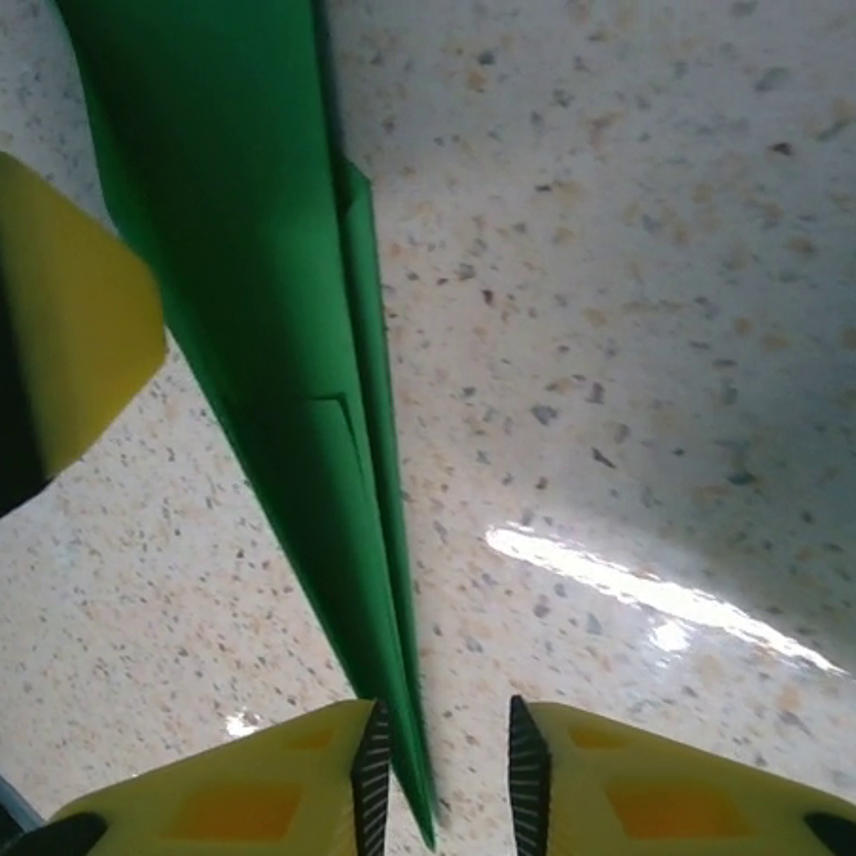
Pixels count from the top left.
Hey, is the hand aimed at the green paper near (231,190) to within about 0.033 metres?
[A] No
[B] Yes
A
